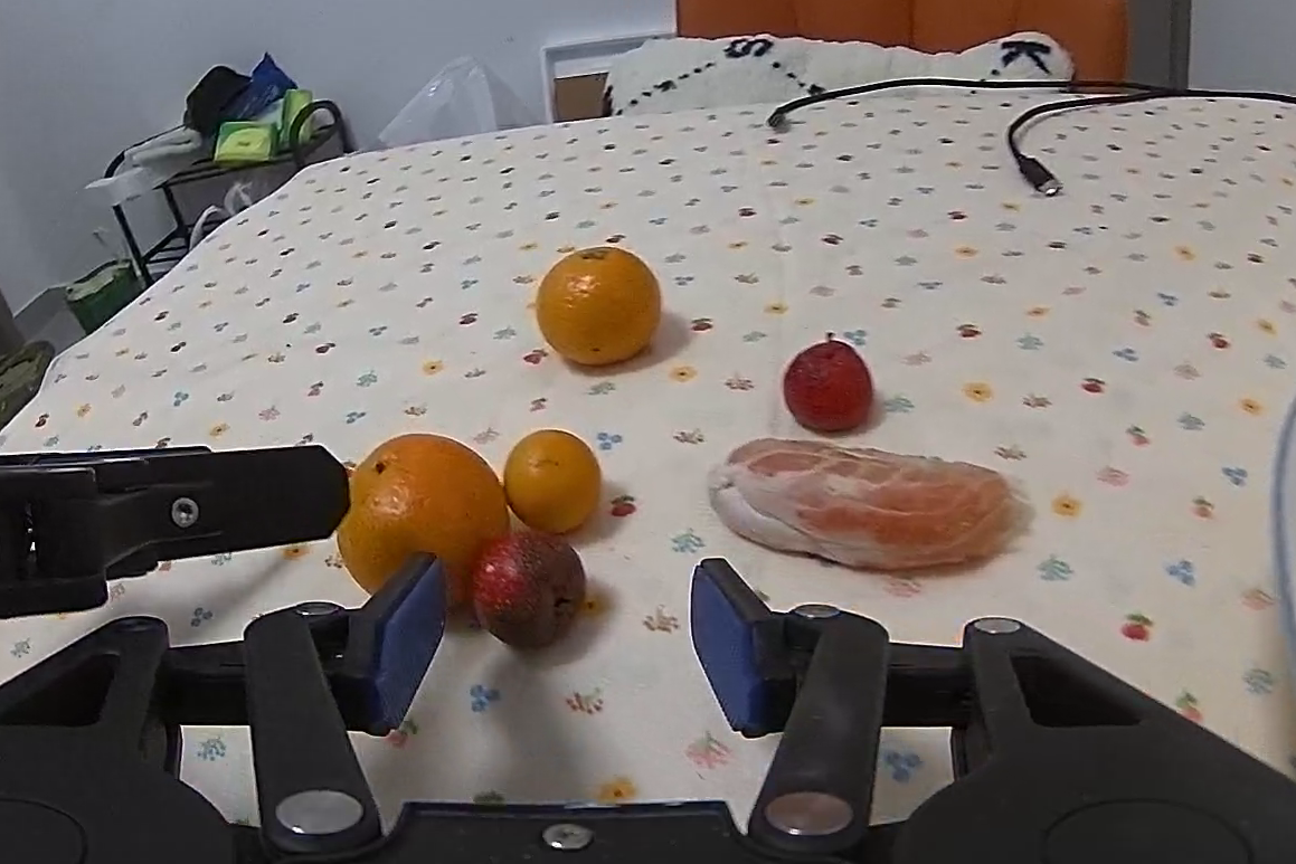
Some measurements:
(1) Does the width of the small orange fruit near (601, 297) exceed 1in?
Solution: yes
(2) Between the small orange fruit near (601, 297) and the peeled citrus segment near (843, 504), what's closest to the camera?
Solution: peeled citrus segment
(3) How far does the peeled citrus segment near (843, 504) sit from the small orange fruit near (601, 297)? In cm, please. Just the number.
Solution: 10.8
